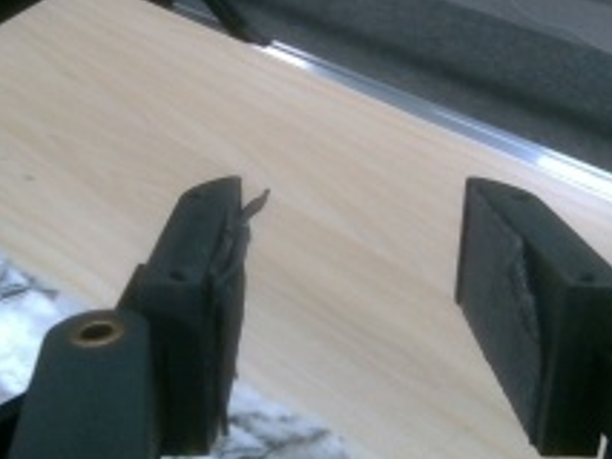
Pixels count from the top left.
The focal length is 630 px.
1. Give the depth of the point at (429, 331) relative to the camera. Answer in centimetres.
about 35.2cm
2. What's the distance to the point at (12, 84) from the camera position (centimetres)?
about 50.4cm
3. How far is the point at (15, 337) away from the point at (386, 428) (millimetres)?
about 224mm
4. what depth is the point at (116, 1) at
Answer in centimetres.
about 57.2cm
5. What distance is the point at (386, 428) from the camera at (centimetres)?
about 32.1cm
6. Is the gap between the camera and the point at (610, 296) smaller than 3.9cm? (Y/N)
N
